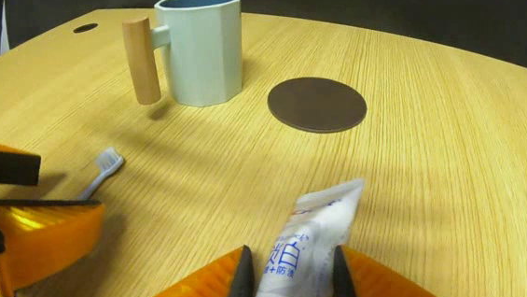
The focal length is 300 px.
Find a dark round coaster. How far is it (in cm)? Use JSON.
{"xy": [317, 105], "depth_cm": 26.3}
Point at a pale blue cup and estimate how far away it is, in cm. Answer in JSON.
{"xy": [199, 47], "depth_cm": 21.6}
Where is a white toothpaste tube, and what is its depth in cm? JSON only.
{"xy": [294, 293], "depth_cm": 10.7}
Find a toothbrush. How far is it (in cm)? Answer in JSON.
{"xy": [105, 164], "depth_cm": 18.6}
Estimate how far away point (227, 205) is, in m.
0.171
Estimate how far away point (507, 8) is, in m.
0.337
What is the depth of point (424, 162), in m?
0.208
